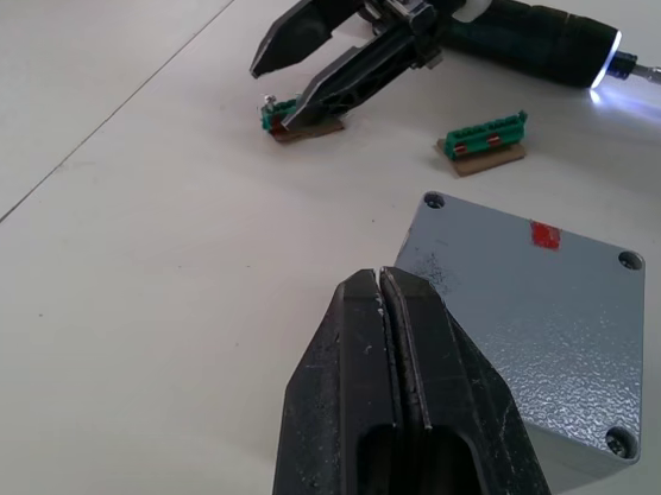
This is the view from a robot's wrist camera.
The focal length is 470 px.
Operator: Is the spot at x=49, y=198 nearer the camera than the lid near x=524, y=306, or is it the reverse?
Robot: the lid near x=524, y=306
